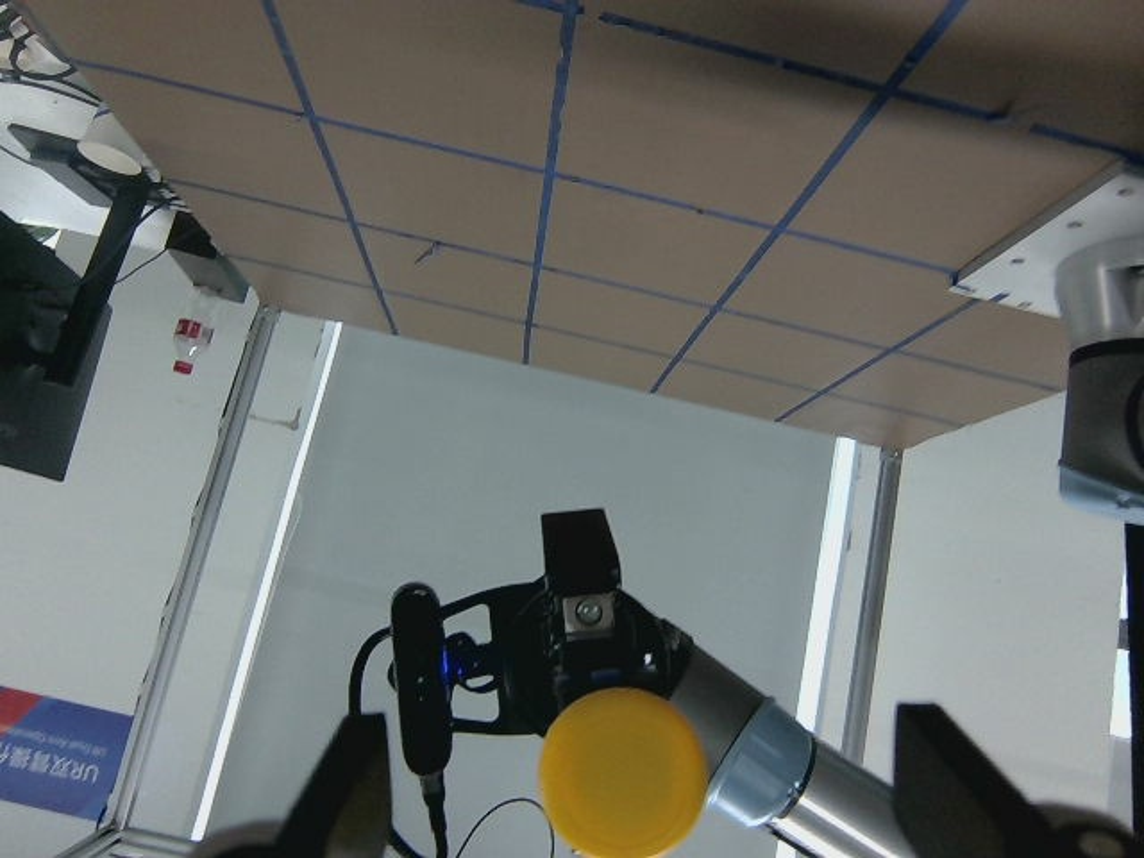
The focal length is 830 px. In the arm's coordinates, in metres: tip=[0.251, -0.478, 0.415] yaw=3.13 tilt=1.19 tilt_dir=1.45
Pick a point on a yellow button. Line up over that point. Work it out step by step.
Yellow button: at (621, 758)
Where the gripper would land: above the picture
Error right in the picture ≈ 0.007 m
Error up in the picture ≈ -0.157 m
Picture right, in the arm's axes = (cos(yaw), sin(yaw)) = (cos(3.13), sin(3.13)) = (-1.000, 0.012)
Picture up, in the arm's axes = (-sin(yaw), cos(yaw)) = (-0.012, -1.000)
Move = error right × picture right + error up × picture up = 0.007 × (-1.000, 0.012) + (-0.157) × (-0.012, -1.000) = (-0.005, 0.157) m
Target = tip + move = (0.251, -0.478) + (-0.005, 0.157) = (0.246, -0.321) m
Distance to move = √((-0.005)² + 0.157²) = 0.157 m
Lined up to begin with (within 0.02 m)? 0.157 ≥ 0.02, so no
